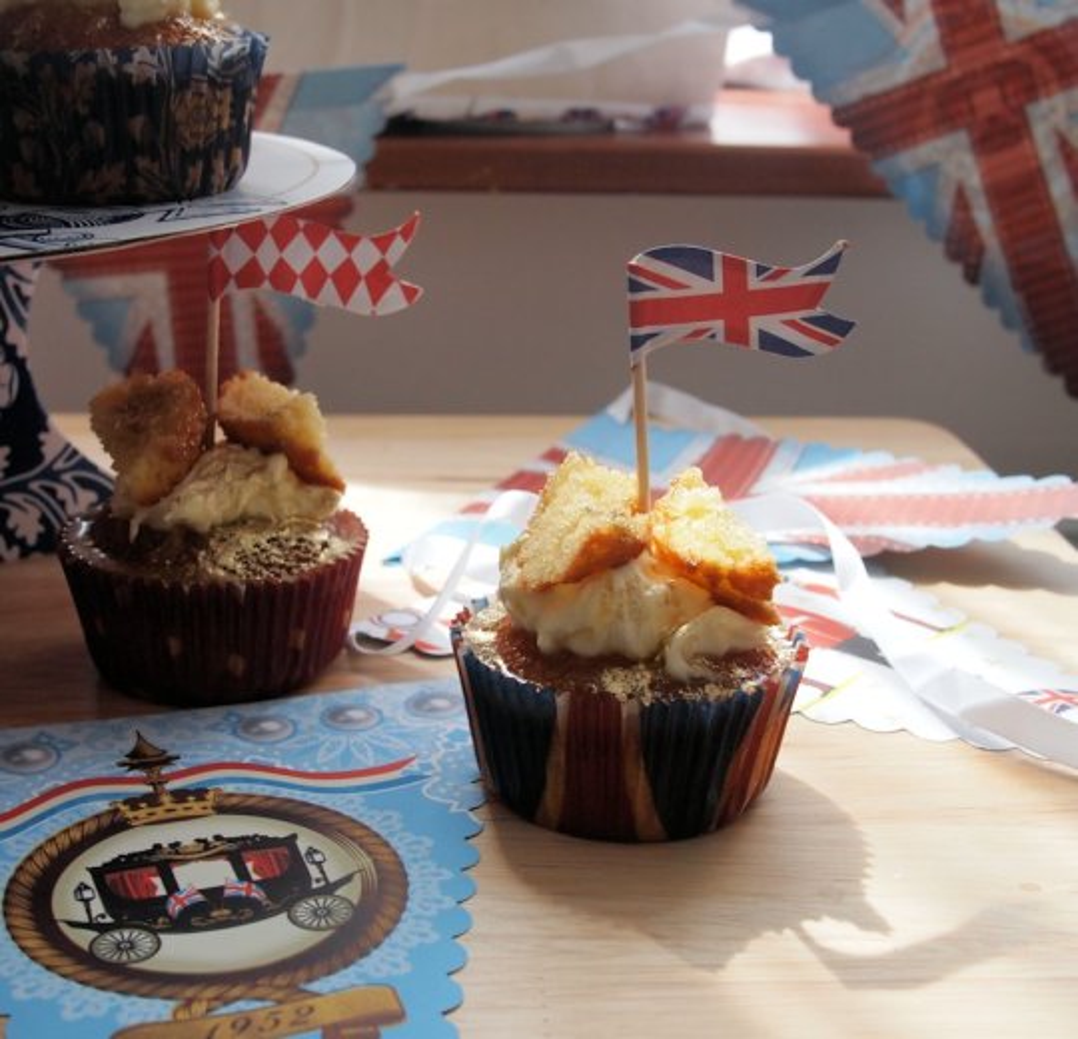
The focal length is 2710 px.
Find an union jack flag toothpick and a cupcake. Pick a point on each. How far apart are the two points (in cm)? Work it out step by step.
Union jack flag toothpick: pixel (723, 312), depth ≈ 54.8 cm
Cupcake: pixel (629, 662), depth ≈ 53.5 cm
Difference across the image ≈ 7.3 cm
Depth difference = 54.8 − 53.5 = 1.3 cm
Total distance = √(difference across the image² + depth difference²) = √(7.3² + 1.3²) = 7.4 cm
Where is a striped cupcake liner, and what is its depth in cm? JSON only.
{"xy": [625, 752], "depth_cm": 53.1}
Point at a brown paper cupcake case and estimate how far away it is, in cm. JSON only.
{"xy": [210, 626], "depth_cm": 58.8}
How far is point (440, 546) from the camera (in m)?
0.679
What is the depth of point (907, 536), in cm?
68.4
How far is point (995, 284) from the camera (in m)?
0.857
